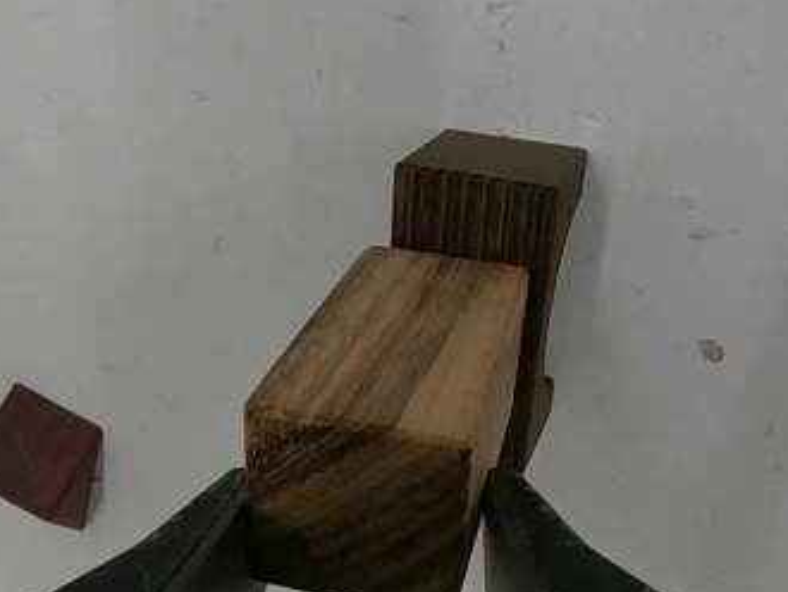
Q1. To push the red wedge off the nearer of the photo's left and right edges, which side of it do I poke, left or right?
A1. right

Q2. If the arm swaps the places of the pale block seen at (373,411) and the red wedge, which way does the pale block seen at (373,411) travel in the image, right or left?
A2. left

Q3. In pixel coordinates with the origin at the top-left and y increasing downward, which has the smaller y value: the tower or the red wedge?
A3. the tower

